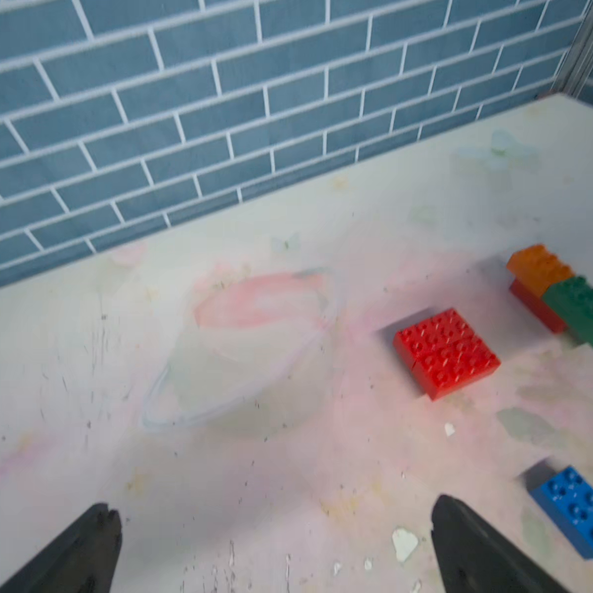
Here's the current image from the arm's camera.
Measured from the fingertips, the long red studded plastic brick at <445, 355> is 10.1 in away.
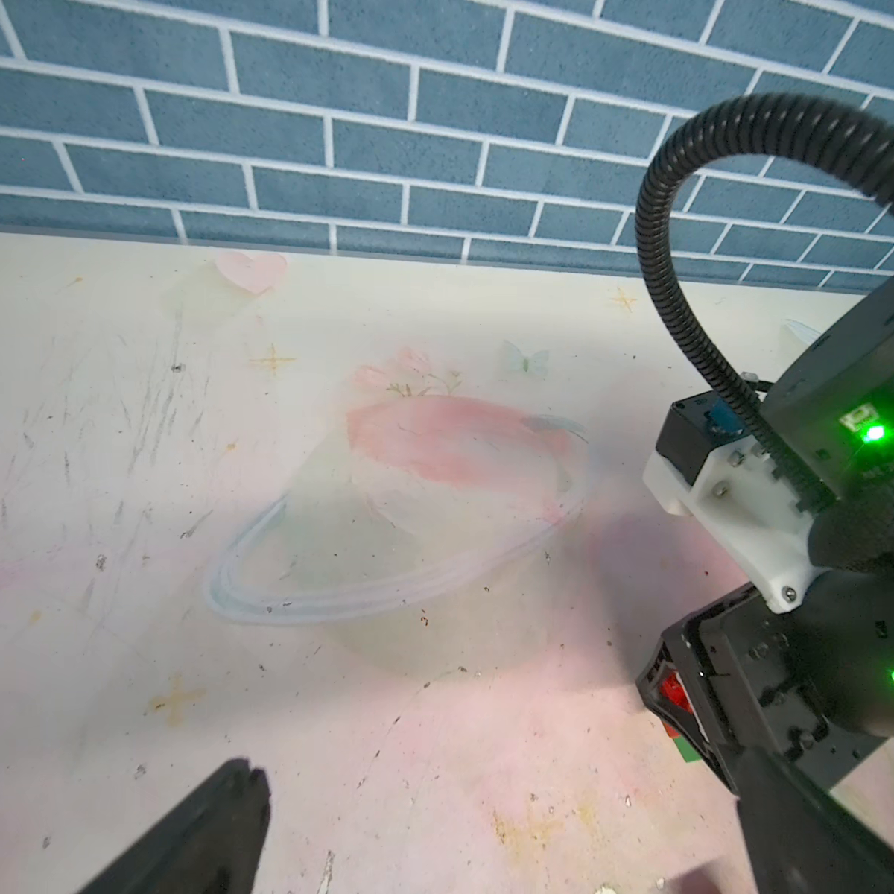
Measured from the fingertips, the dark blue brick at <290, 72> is 16.6 in away.
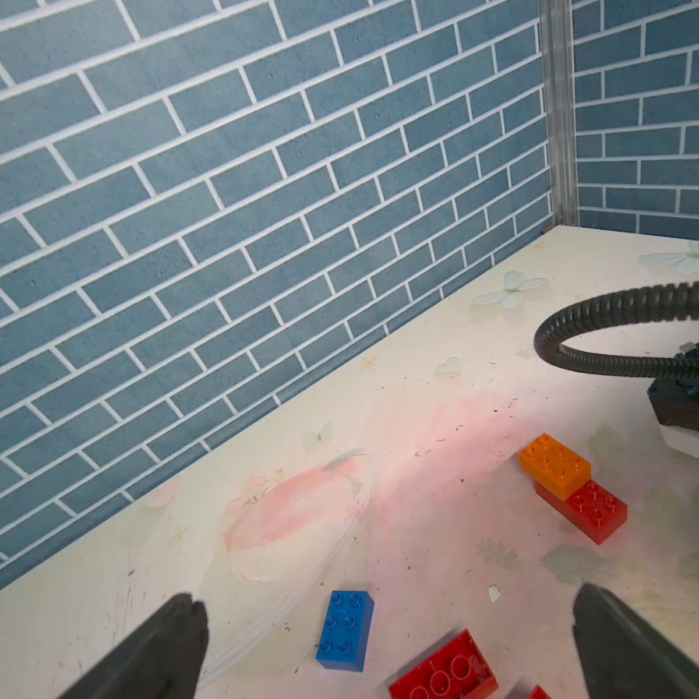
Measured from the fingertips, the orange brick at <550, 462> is 10.3 in away.
